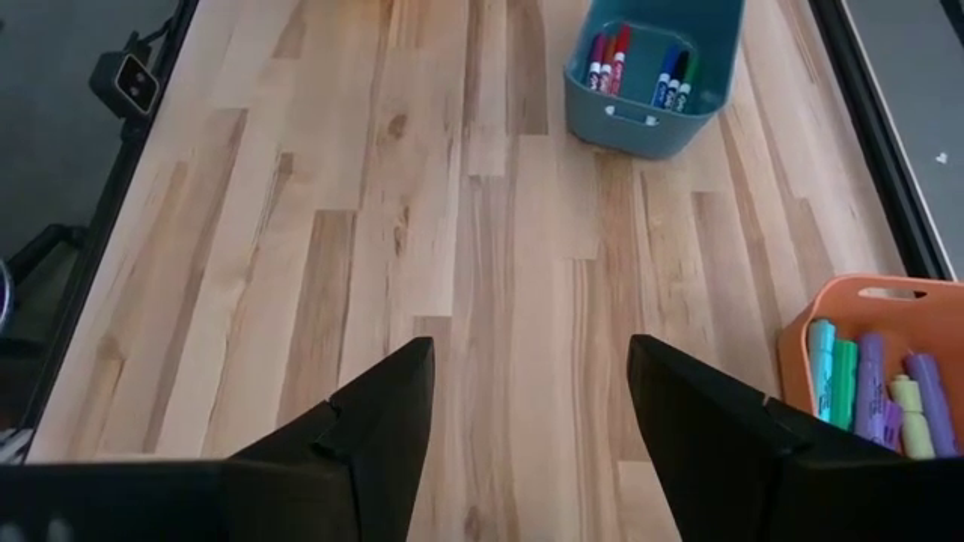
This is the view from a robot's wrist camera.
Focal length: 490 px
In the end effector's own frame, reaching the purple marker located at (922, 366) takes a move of 0.328 meters right, 0.149 meters down and 0.234 meters forward.
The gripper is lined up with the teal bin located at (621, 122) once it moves 0.105 meters right and 0.027 meters up.
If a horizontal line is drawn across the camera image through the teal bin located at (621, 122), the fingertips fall below it.
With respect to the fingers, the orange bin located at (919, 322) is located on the right.
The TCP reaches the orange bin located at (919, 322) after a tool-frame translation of 0.322 meters right, 0.114 meters down and 0.242 meters forward.
